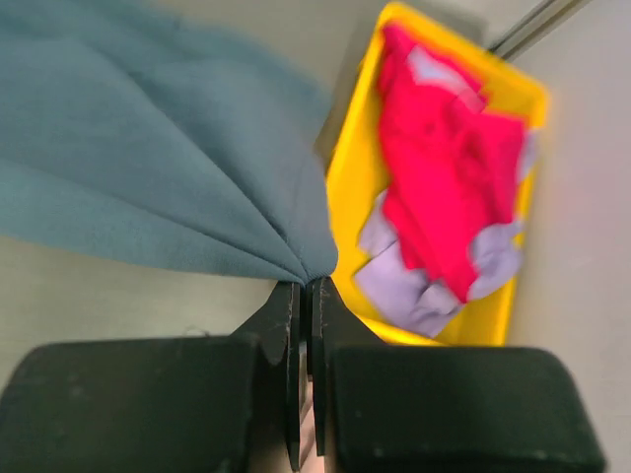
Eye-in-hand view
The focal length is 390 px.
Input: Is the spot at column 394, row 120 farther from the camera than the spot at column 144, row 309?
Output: Yes
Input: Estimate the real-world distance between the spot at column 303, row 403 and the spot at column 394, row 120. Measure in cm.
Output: 40.2
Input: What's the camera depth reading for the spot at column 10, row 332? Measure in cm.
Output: 34.3
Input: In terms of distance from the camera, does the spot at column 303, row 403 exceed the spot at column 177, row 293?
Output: No
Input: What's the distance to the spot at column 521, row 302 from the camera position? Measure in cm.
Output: 44.4
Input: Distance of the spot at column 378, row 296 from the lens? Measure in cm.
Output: 44.7
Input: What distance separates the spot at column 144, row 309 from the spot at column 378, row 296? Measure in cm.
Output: 25.0
